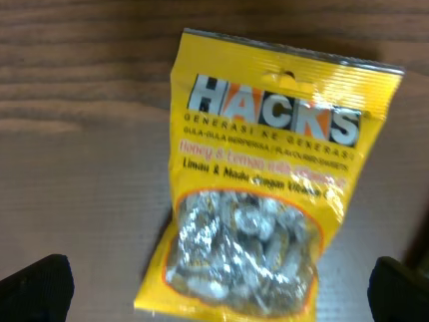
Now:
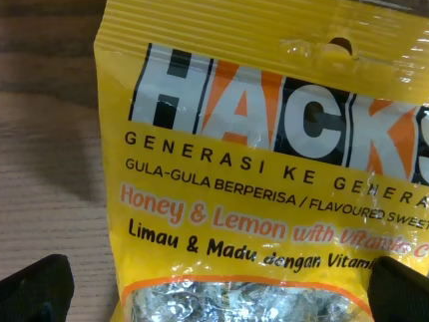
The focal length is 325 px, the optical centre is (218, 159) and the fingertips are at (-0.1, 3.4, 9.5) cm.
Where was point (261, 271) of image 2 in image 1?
[251, 186]
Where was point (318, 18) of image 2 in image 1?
[278, 63]
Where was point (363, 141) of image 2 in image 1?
[302, 120]
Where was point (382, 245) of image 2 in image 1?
[317, 178]
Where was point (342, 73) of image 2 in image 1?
[291, 88]
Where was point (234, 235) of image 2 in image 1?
[237, 165]
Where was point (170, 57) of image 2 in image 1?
[207, 80]
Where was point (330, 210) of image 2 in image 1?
[286, 154]
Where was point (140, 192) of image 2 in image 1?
[190, 143]
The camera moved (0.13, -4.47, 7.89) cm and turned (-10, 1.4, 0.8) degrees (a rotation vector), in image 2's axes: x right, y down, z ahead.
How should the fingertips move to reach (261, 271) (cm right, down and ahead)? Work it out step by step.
Match in image 1: (251, 186)
Lens distortion: small
Corrected for the turn = (251, 186) rotated by (10, -1.4, -0.8) degrees = (243, 129)
Parallax in y = 129 - 271 = -142 px
Pixels from centre = 129 - 159 = -30 px
Depth = (focal length * move down - pixels from centre * move ahead) / parallax = (325 * (-4.47) - (-30) * 7.89) / (-142) = (-1452.75 - (-236.7)) / (-142) = -1216.05 / (-142) = 8.6 cm
Right of the camera = (x - centre x) * depth / focal length = (261 - 218) * 8.6 / 325 = 1.1 cm
Down from the camera = (y - centre y) * depth / focal length = (271 - 159) * 8.6 / 325 = 3.0 cm
Offset = (right, down, depth) - fingertips = (1.1, 3.0, 8.6) - (-0.1, 3.4, 9.5) = (1.2, -0.4, -0.9) cm
Between the fingers? yes
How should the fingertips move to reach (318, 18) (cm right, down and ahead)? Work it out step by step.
Match in image 1: (278, 63)
Lens distortion: small
Corrected for the turn = (278, 63) rotated by (10, -1.4, -0.8) degrees = (272, -3)
Parallax in x = 272 - 318 = -46 px
Pixels from centre = 272 - 218 = 54 px
Depth = (focal length * move right - pixels from centre * move ahead) / parallax = (325 * 0.13 - 54 * 7.89) / (-46) = (42.25 - 426.06) / (-46) = -383.81 / (-46) = 8.3 cm
Right of the camera = (x - centre x) * depth / focal length = (318 - 218) * 8.3 / 325 = 2.6 cm
Down from the camera = (y - centre y) * depth / focal length = (18 - 159) * 8.3 / 325 = -3.6 cm
Offset = (right, down, depth) - fingertips = (2.6, -3.6, 8.3) - (-0.1, 3.4, 9.5) = (2.7, -7.0, -1.2) cm
Between the fingers? no
